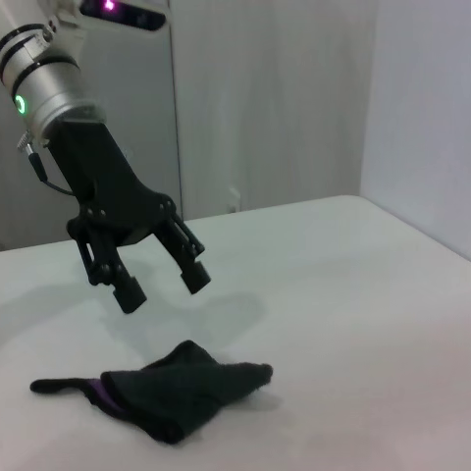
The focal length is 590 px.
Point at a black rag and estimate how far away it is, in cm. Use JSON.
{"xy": [172, 396], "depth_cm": 44.6}
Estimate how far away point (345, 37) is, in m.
1.07
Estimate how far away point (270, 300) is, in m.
0.60
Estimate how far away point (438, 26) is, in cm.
64.3
